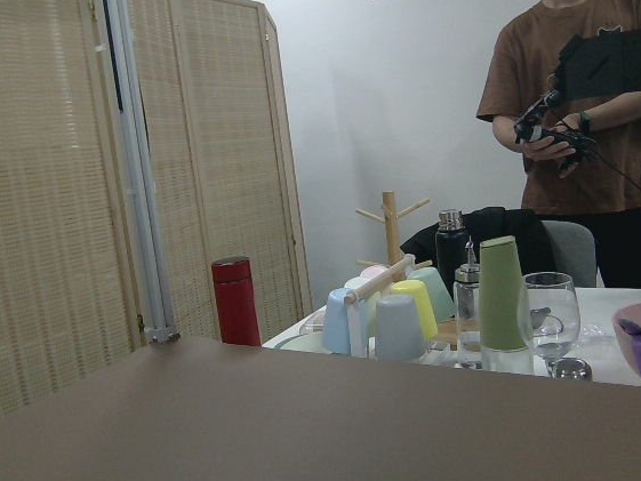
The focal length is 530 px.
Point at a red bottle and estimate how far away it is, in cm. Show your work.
Position in the image: (230, 272)
Edges: (217, 305), (253, 300)
Span in the image = sqrt((253 - 217)^2 + (305 - 300)^2) = 36 px
Actual span ≈ 5.8 cm
Distance from the camera = focal length * actual span / span in the image = 530 * 5.8 / 36 = 85.4 cm
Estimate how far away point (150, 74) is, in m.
1.516
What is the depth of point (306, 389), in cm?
64.6
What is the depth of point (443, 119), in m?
2.565
